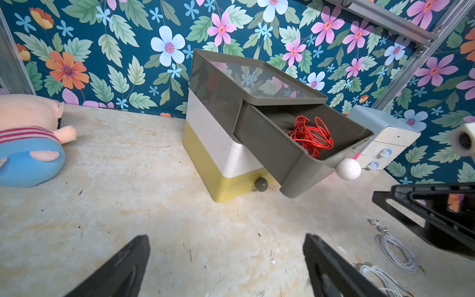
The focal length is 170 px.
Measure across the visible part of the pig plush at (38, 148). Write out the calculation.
True size ≈ 15.3 cm
Opposite edges: (38, 96), (38, 183)
Size in pixels = 183 − 96 = 87 px
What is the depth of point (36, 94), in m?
0.45
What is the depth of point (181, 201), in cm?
31.9
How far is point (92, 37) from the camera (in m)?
0.40
